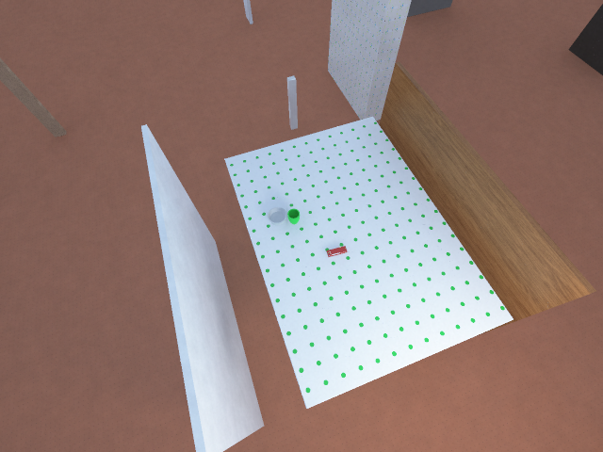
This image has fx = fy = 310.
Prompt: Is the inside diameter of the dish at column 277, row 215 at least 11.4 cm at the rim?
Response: no

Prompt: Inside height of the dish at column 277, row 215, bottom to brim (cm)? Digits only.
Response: 2.0

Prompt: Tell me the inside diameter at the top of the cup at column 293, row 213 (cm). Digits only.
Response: 3.9

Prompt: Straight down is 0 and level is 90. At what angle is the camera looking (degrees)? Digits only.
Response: 29

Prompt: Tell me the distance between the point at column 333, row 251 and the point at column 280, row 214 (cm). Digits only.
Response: 26.4

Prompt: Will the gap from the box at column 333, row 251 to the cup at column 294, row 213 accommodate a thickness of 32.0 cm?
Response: no

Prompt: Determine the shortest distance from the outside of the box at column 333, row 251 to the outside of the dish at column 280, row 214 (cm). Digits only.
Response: 20.1

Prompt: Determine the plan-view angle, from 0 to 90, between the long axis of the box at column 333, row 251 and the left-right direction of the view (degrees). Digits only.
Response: 15

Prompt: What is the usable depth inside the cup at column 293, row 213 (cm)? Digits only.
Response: 4.9

